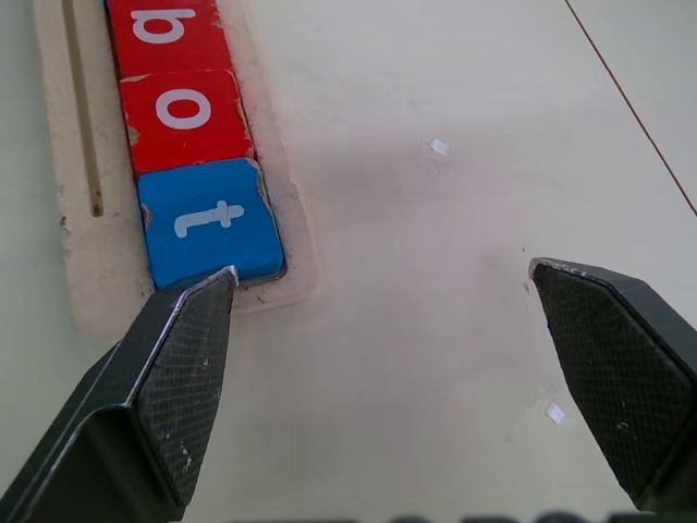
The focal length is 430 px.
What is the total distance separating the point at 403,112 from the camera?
14.2 centimetres

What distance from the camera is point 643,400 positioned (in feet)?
0.21

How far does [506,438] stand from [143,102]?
0.424 ft

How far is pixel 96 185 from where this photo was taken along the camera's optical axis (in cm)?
10.8

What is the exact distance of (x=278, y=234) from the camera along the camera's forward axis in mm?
113

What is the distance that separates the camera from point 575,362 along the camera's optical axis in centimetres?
8.3

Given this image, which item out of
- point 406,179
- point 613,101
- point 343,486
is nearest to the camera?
point 343,486

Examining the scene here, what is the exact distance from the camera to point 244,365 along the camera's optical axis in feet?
0.33

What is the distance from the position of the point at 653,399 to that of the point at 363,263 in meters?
0.07

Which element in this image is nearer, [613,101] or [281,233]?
[281,233]

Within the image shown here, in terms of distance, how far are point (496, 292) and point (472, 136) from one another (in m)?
0.06

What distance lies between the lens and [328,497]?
0.09 metres

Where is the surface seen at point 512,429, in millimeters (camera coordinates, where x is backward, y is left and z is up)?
(-107, -42, -42)

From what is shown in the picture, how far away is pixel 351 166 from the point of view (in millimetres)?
129

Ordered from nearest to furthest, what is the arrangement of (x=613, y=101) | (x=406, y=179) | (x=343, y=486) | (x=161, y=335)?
(x=161, y=335), (x=343, y=486), (x=406, y=179), (x=613, y=101)

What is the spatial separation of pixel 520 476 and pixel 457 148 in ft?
0.32

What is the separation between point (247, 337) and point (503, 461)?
69 millimetres

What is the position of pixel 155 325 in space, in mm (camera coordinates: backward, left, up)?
(-68, 30, -10)

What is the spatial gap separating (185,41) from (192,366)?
10.2 cm

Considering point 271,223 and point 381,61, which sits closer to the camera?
point 271,223

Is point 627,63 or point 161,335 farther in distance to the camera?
point 627,63

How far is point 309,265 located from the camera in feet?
0.37

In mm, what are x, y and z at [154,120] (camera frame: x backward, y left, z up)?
(-115, 51, 38)
